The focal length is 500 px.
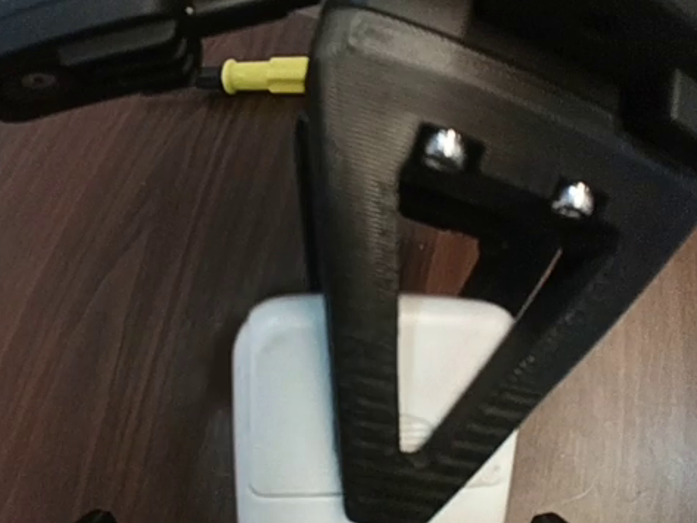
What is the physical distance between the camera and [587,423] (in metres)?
0.16

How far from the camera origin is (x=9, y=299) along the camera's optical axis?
0.22 metres

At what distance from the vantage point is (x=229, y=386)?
0.619 ft

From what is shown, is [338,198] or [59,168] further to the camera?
[59,168]

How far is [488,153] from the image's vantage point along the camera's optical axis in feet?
0.20

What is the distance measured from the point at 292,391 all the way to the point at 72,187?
0.23 metres

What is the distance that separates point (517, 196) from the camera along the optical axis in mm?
66

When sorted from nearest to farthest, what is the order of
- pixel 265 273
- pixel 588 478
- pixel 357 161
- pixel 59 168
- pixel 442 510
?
1. pixel 357 161
2. pixel 442 510
3. pixel 588 478
4. pixel 265 273
5. pixel 59 168

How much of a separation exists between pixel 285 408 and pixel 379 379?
1.8cm

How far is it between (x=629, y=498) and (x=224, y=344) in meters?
0.17

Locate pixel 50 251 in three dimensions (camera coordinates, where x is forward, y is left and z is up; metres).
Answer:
(0.230, 0.157, 0.007)

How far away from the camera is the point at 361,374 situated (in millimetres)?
72

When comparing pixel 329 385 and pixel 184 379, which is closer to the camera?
pixel 329 385

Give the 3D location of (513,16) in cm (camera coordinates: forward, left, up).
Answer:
(5.8, -2.2, 3.2)

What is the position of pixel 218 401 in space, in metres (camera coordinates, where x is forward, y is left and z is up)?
(0.183, 0.050, -0.054)

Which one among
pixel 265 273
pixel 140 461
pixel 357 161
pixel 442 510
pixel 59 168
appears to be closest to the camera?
pixel 357 161

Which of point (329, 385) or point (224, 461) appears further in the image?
point (224, 461)

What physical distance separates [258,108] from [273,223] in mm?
76

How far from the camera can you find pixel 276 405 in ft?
0.26

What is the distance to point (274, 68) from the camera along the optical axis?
24.2cm

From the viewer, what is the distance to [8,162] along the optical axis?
271mm

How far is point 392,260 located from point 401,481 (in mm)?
37

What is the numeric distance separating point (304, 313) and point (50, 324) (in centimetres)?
18.9
